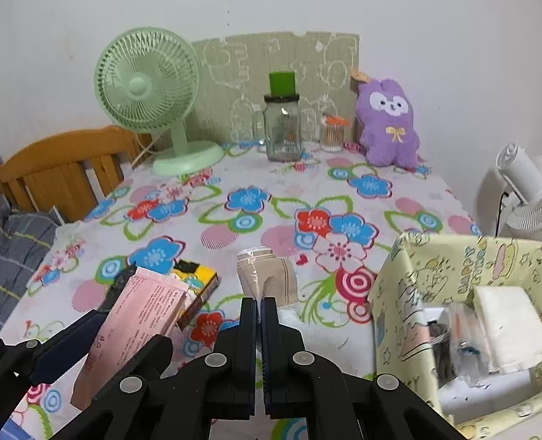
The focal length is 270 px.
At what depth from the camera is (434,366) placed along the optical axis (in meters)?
0.106

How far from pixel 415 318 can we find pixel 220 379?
0.395 ft

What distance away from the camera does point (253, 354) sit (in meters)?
0.080

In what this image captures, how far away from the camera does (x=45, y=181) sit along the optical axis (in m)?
0.755

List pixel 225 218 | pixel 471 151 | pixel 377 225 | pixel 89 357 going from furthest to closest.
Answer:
pixel 471 151 > pixel 225 218 > pixel 377 225 > pixel 89 357

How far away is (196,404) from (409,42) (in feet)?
2.423

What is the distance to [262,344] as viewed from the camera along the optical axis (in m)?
0.088

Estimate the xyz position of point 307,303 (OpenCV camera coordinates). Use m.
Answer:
(0.039, 0.085, 0.266)

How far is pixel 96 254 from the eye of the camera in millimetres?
348

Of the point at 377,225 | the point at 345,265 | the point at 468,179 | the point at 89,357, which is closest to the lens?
the point at 89,357

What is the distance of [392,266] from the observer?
191 mm

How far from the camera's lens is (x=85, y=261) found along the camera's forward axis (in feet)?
1.098

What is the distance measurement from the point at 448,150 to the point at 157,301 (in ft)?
2.595

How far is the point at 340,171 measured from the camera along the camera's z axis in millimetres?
511

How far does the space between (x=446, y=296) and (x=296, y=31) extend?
0.602m

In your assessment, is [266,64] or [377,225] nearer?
[377,225]

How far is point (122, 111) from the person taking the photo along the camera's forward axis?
42.7 centimetres

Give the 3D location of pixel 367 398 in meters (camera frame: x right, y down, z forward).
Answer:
(0.029, 0.052, 0.063)

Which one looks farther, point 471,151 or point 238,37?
point 471,151

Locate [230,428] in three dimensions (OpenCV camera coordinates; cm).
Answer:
(-3.0, 16.4, 16.3)

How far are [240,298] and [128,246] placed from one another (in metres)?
0.203

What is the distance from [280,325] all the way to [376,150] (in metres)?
0.506

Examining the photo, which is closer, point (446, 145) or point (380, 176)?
point (380, 176)
